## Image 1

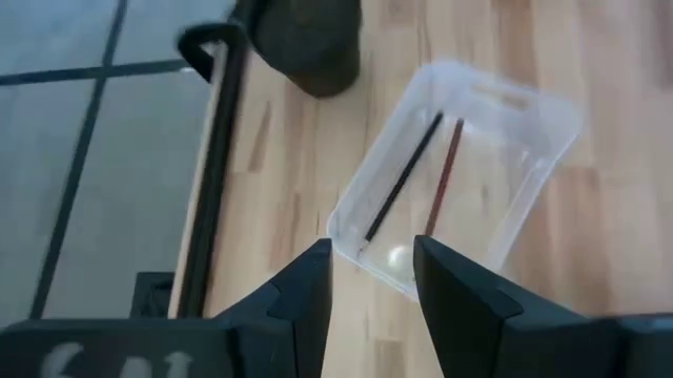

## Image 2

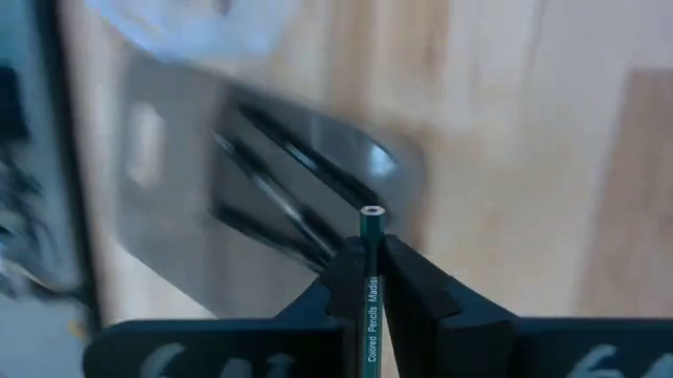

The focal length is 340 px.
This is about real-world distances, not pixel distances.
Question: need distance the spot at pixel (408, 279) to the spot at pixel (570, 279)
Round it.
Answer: Around 16 centimetres.

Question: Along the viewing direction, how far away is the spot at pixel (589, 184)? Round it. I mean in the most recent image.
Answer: Around 18 centimetres.

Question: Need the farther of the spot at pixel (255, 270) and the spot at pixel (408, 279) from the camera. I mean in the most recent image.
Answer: The spot at pixel (255, 270).

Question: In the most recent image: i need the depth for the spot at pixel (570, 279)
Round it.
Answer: Around 19 centimetres.

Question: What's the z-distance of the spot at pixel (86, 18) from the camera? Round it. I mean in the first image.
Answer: Around 192 centimetres.

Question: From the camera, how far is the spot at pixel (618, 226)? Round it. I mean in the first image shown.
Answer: Around 30 centimetres.

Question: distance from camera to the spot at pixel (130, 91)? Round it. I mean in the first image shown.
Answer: Around 169 centimetres.

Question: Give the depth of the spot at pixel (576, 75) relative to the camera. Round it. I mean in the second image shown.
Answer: Around 17 centimetres.

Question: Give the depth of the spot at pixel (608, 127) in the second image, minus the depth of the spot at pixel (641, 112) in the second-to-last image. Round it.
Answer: -15 centimetres.

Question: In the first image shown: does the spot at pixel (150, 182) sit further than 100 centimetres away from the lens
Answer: Yes.

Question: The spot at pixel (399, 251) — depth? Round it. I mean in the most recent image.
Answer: Around 9 centimetres.

